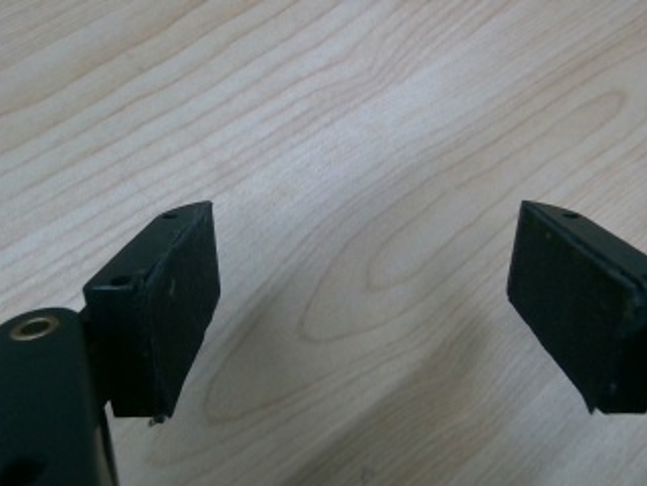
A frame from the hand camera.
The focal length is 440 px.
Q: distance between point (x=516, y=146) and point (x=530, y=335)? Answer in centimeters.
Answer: 5.7
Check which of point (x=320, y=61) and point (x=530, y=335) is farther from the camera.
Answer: point (x=320, y=61)
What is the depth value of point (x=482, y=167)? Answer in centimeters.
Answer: 13.0
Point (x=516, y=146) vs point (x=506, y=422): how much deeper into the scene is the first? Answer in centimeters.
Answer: 2.4
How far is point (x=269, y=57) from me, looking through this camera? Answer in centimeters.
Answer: 14.6
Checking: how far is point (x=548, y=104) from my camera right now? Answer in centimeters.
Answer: 13.7
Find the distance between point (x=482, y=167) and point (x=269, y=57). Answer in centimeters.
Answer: 7.8
